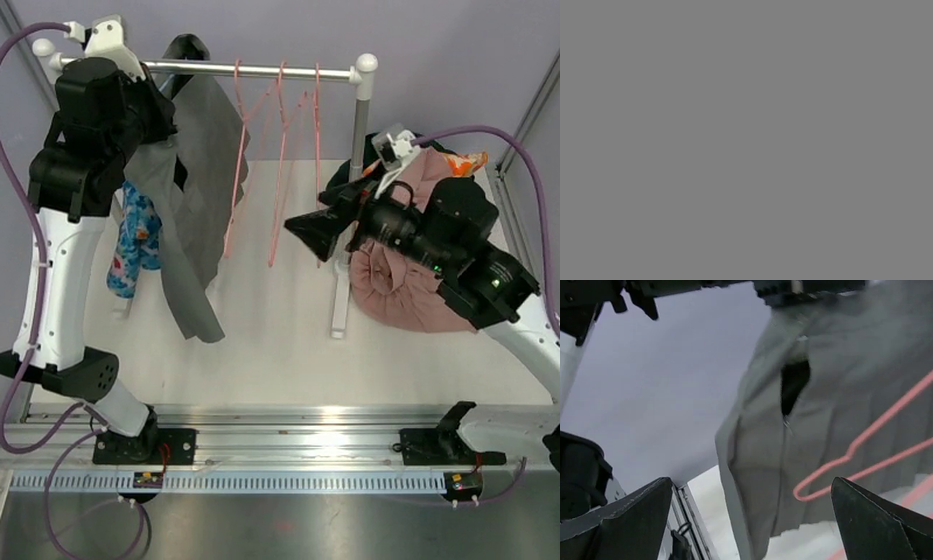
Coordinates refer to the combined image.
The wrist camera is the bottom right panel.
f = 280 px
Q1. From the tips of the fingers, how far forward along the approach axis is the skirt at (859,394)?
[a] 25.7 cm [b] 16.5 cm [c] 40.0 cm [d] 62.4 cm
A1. [b] 16.5 cm

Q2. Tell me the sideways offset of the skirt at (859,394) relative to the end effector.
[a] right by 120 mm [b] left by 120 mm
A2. [a] right by 120 mm

